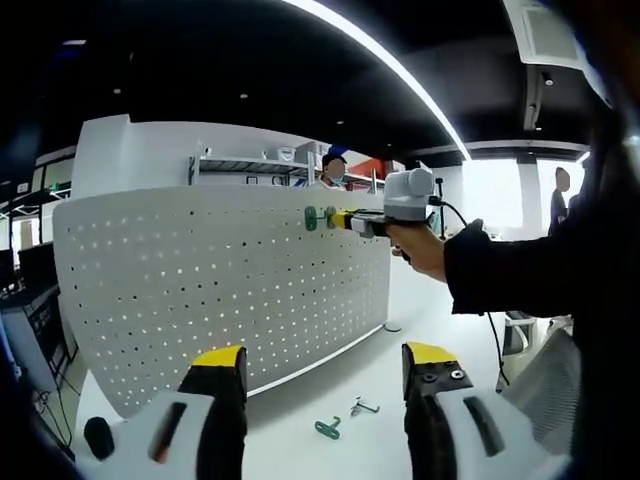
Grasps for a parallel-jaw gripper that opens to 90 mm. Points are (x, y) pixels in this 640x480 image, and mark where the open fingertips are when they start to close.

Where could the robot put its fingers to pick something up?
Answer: [[342, 407], [373, 400]]

